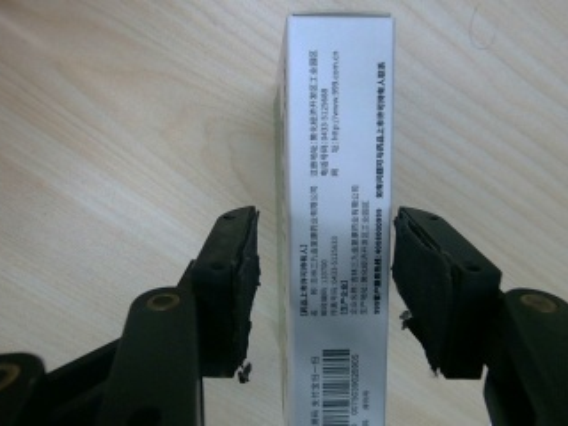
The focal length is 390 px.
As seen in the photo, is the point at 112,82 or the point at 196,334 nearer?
the point at 196,334

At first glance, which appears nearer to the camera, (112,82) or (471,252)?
(471,252)

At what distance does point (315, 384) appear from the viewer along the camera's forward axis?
92 millimetres

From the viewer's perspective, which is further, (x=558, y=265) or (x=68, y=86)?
(x=558, y=265)

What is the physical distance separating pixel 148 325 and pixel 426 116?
17.9 cm

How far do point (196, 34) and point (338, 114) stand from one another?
13.2 cm

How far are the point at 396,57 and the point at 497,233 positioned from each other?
11.1cm

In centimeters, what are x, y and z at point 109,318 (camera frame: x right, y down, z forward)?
(-9.2, 5.5, 20.3)

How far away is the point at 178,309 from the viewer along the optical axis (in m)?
0.068

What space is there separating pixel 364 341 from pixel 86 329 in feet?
0.555

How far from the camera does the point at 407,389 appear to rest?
214 millimetres

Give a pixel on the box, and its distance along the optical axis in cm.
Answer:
(334, 134), 8.4 cm

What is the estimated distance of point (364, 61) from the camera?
0.267 ft

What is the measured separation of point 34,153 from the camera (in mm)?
188

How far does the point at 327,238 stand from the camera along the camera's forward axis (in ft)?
0.298

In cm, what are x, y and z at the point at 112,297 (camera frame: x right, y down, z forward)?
(-8.9, 4.4, 20.1)

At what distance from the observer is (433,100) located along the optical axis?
0.648 ft

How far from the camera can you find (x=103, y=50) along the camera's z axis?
0.601 feet
